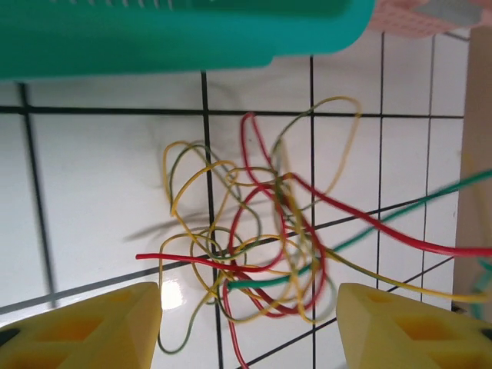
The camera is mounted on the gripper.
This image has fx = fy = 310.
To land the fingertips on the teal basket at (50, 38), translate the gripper 5 cm left, 7 cm up and 1 cm forward.
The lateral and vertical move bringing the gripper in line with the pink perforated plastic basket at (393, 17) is 12 cm right and 9 cm up.
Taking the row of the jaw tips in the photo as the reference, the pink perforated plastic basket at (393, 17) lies above it.
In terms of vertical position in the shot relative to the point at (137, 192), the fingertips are further down.
